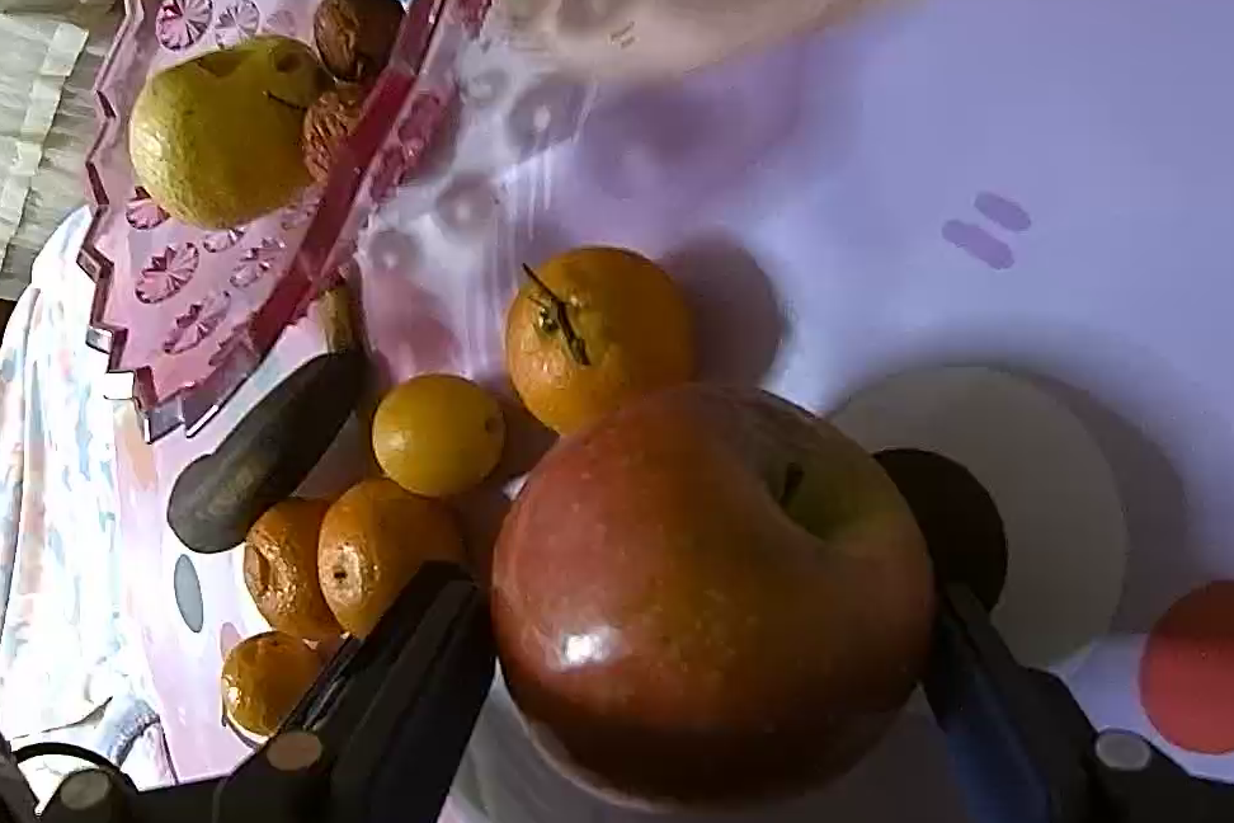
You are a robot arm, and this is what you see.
Prompt: The red apple near column 714, row 596 — depth? Measure in meters.
Response: 0.086m

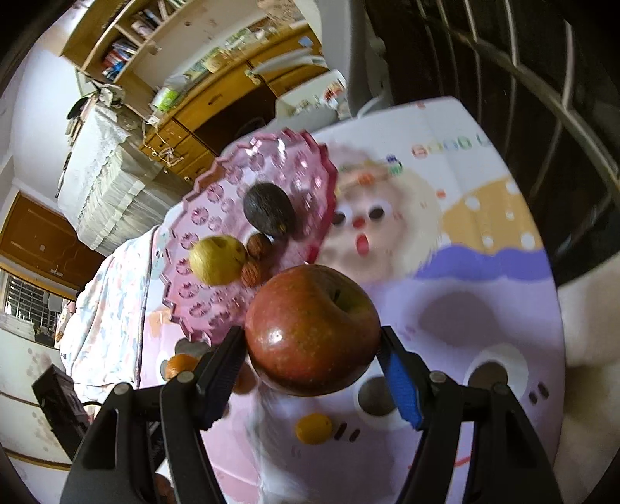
Prompt: The small orange fruit near column 179, row 363 — depth? Measure in meters.
Response: 0.183m

